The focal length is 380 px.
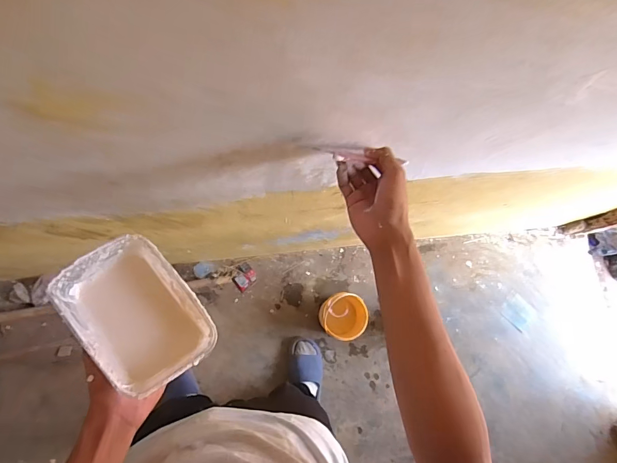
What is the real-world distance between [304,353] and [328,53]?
1207 mm

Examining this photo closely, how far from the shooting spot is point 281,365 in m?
1.437

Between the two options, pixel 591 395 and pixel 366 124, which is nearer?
pixel 366 124

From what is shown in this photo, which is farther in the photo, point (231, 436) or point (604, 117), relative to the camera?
point (604, 117)

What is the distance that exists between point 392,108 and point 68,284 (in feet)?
1.413

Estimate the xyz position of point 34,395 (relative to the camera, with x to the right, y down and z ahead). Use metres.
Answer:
(-0.857, 0.512, 1.202)

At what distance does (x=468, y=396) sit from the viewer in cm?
38.9

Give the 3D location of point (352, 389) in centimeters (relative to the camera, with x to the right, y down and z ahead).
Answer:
(16.2, 58.0, 141.0)

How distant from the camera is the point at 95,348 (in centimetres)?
41.0

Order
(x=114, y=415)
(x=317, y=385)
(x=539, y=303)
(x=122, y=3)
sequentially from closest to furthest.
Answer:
1. (x=122, y=3)
2. (x=114, y=415)
3. (x=317, y=385)
4. (x=539, y=303)

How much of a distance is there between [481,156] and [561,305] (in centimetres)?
115.8

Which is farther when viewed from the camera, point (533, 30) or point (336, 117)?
point (336, 117)

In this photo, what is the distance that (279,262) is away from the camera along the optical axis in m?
1.467

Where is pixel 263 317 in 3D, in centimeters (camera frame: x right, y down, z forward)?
(-17.1, 32.7, 146.8)

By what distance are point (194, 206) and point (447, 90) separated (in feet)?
1.639

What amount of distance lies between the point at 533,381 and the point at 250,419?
4.604ft

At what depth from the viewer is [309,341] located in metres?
1.404

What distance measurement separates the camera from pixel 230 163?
57.1 centimetres

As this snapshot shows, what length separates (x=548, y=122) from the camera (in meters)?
0.547

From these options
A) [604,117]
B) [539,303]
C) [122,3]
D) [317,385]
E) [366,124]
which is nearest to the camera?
[122,3]

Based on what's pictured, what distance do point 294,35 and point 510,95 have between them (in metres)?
0.297

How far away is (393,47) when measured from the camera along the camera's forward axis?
341mm

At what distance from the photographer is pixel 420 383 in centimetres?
40.5
